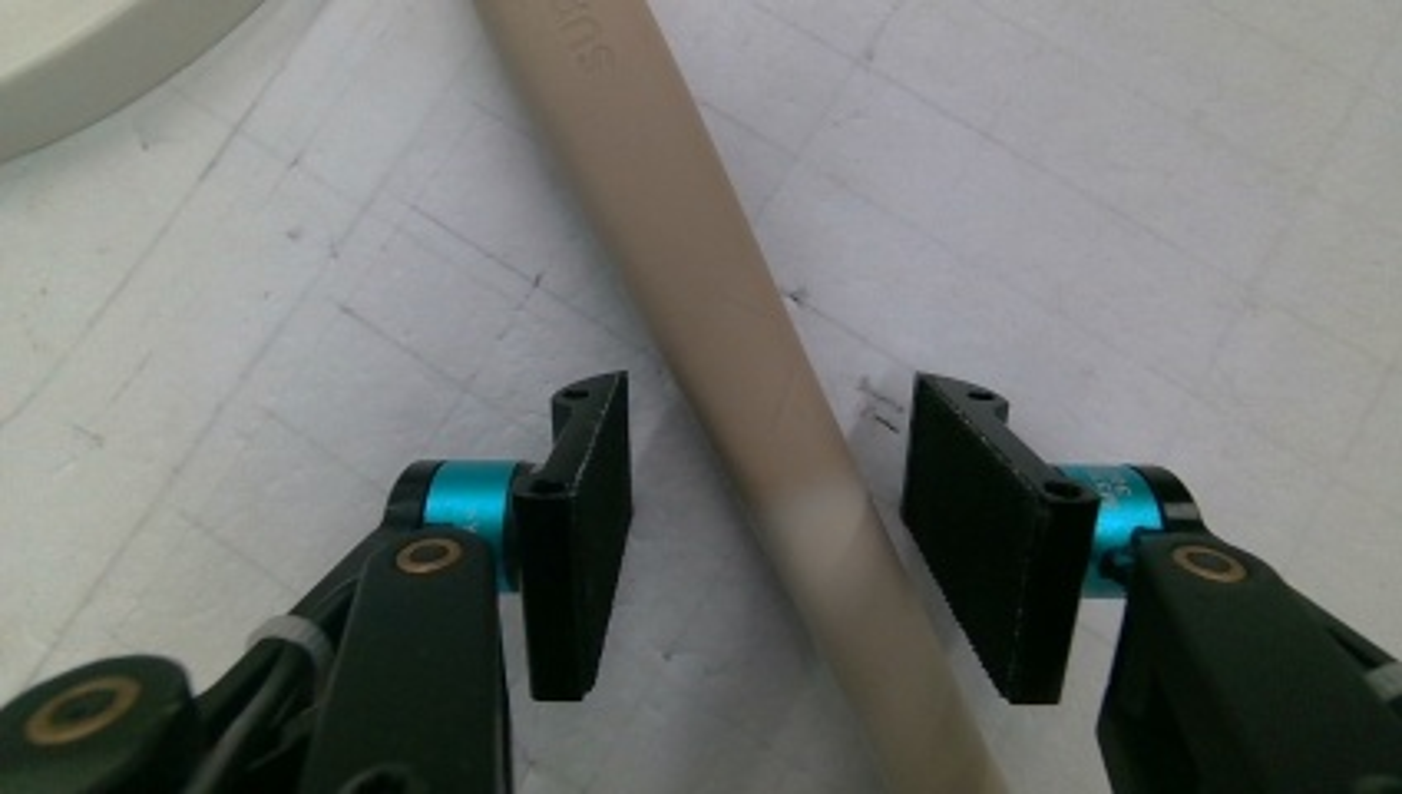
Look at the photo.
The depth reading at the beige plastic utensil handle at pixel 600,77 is 10.0 cm.
